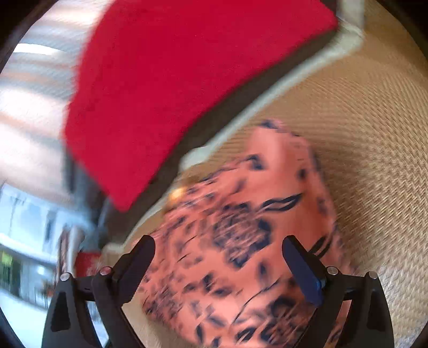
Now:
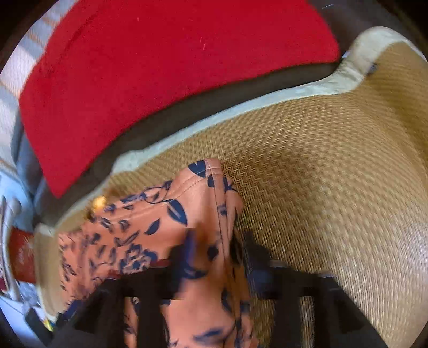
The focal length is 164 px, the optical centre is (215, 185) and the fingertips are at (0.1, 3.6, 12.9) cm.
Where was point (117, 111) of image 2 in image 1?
[173, 114]
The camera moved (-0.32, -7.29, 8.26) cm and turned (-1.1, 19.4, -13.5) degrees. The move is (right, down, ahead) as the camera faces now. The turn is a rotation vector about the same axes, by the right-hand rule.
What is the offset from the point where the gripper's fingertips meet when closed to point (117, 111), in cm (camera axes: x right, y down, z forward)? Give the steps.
In image 1: (173, 114)
Lens distortion: too large to triangulate
Estimated depth ~ 18.9 cm
Right of the camera ~ -14.3 cm
Down from the camera ~ -10.8 cm
Offset = (right, down, depth) - fingertips = (-14.3, -10.8, 18.9) - (0.1, 3.6, 12.9) = (-14.4, -14.4, 6.0) cm
Between the fingers? no
